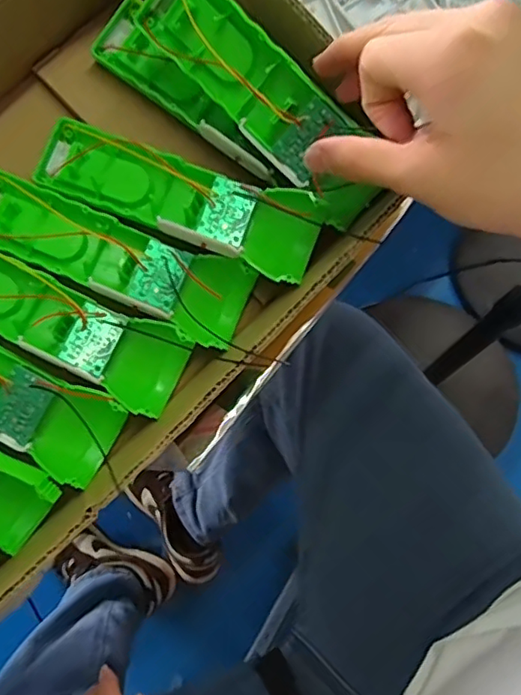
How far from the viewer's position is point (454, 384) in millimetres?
1162

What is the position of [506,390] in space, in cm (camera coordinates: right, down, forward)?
(45.8, 8.1, 114.6)

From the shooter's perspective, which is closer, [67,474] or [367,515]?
[67,474]

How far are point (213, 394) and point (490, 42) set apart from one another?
180 mm

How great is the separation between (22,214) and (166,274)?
0.291 ft

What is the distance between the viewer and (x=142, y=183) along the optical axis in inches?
13.17

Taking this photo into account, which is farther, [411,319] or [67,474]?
[411,319]

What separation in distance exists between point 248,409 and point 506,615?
38.9 centimetres

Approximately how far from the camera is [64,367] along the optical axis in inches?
12.02

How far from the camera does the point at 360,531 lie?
1.738 ft

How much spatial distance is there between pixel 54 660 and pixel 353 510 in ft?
1.35

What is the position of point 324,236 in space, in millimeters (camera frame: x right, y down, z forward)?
(36, -64, 344)

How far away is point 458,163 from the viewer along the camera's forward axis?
0.24 m

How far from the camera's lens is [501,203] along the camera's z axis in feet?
0.80

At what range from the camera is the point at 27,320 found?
12.20 inches

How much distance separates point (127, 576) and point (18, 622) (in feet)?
0.82

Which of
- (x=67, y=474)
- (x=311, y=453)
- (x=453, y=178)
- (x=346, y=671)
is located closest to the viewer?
(x=453, y=178)

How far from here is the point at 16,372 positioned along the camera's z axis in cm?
29.7

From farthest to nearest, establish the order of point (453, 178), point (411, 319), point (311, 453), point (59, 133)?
point (411, 319)
point (311, 453)
point (59, 133)
point (453, 178)

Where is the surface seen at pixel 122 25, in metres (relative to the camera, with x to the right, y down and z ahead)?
(-0.081, -0.189, 0.341)

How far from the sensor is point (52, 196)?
32.1cm

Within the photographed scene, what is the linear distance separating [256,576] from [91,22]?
87.1cm

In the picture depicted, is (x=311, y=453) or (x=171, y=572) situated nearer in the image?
(x=311, y=453)
